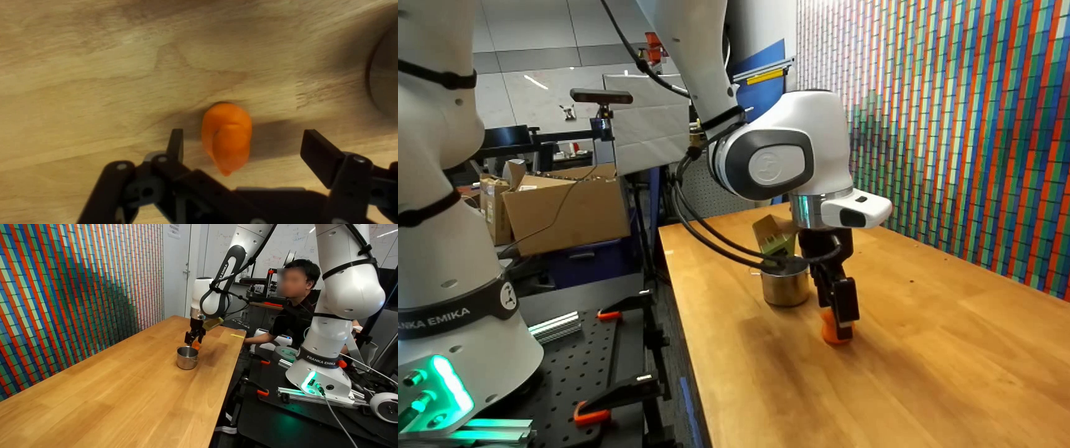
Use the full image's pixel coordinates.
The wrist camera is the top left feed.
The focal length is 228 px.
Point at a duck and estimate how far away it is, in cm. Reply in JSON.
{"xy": [228, 138], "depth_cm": 14.1}
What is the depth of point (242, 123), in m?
0.150
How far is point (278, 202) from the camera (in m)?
0.088
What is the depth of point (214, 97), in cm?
16.7
